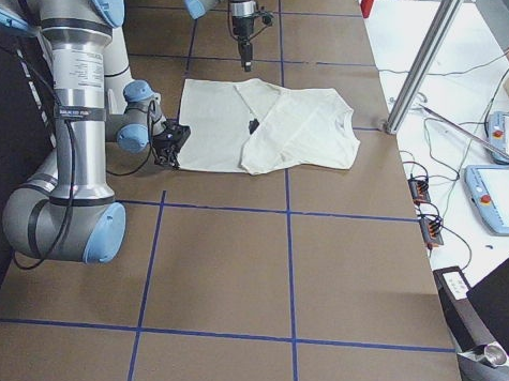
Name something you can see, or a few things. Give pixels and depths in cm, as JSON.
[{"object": "silver metal cup", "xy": [494, 353], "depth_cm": 106.5}, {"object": "aluminium frame post", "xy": [427, 48], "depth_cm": 116.6}, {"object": "white power strip box", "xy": [458, 286], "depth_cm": 113.1}]
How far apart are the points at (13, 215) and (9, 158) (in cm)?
52.5
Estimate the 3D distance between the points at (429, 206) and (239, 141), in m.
0.693
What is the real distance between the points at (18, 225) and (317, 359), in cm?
74.5
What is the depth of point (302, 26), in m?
1.863
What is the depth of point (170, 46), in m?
1.764
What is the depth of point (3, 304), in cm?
105.6
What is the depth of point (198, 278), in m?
1.104
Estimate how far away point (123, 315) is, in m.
1.042
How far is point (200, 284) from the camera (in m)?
1.095
